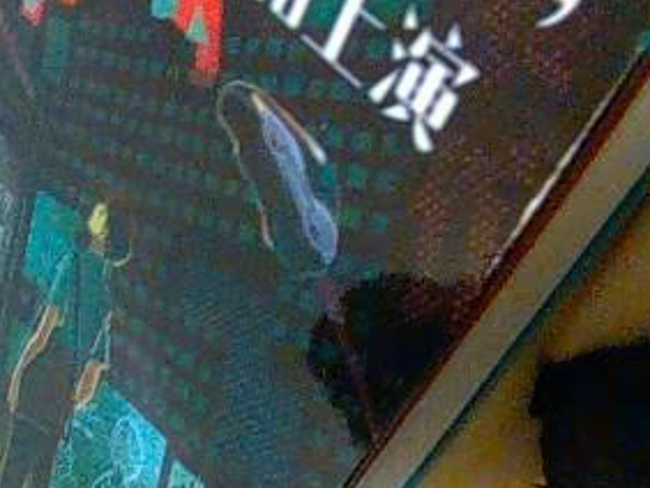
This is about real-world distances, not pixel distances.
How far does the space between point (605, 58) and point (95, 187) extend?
0.239ft

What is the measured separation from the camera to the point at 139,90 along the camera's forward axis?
112 mm

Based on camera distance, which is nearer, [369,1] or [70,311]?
[369,1]

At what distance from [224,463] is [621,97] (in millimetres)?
61

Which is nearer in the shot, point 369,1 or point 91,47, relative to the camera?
point 369,1

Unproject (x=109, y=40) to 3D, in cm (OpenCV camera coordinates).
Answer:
(-2.7, -2.6, 11.6)

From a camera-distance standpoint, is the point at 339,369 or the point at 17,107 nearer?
the point at 339,369

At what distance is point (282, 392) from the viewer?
3.90 inches

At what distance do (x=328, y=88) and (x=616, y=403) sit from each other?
0.126 feet

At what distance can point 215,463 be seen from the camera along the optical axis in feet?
0.36

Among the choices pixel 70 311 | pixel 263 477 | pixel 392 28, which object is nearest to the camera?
pixel 392 28

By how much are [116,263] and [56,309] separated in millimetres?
21

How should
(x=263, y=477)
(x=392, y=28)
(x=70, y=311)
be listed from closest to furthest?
(x=392, y=28)
(x=263, y=477)
(x=70, y=311)

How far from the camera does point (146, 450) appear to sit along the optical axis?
121 mm

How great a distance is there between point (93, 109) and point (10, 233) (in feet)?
0.12

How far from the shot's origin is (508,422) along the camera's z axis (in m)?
0.10

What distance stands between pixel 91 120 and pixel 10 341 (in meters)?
0.05

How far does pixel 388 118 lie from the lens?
82 millimetres

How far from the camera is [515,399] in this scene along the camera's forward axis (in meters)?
0.10

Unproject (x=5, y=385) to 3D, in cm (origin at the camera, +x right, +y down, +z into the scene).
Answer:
(-5.4, 2.4, 15.3)

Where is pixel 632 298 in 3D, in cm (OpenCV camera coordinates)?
(2.9, 0.5, 9.5)

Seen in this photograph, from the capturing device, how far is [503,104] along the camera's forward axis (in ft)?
0.25

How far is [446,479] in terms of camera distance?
0.355 feet
